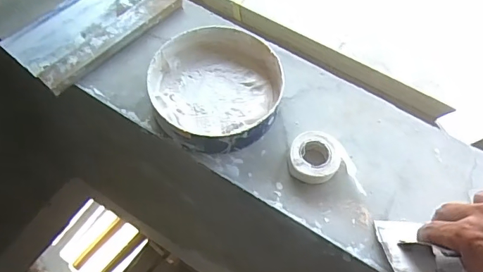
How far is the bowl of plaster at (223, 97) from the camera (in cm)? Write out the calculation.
Edges: (147, 87), (284, 87)
True size ≈ 15.2 cm
Size in pixels = 284 − 147 = 137 px
Focal length ≈ 460 px
Distance from the camera = focal length × true size ÷ size in pixels = 460 × 15.2 ÷ 137 = 51.0 cm
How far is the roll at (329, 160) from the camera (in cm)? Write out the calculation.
Edges: (293, 139), (366, 195)
True size ≈ 9.4 cm
Size in pixels = √((366 − 293)² + (195 − 139)²) = 92 px
Distance from the camera = focal length × true size ÷ size in pixels = 460 × 9.4 ÷ 92 = 47.0 cm
